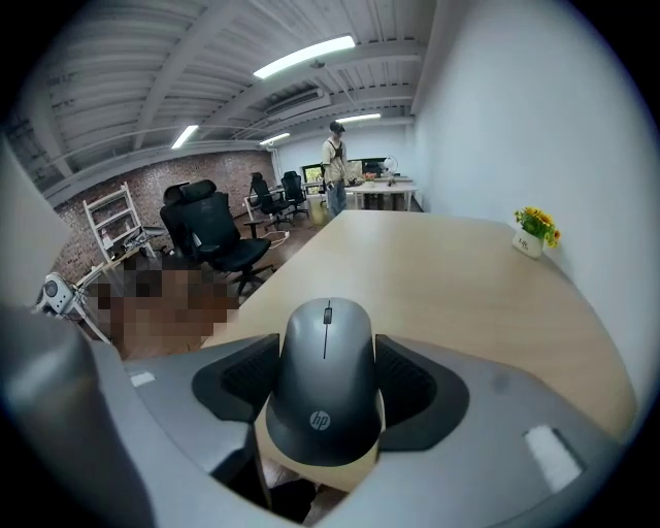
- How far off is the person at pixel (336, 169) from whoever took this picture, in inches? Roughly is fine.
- 92 inches
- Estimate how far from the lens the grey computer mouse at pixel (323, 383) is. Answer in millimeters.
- 71 millimeters
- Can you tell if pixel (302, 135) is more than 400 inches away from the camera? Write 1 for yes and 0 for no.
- 0
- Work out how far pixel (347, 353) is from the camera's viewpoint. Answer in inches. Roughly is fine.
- 3 inches
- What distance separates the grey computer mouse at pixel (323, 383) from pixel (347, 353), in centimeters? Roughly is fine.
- 2 centimeters
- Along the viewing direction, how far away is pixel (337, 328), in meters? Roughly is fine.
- 0.09 meters
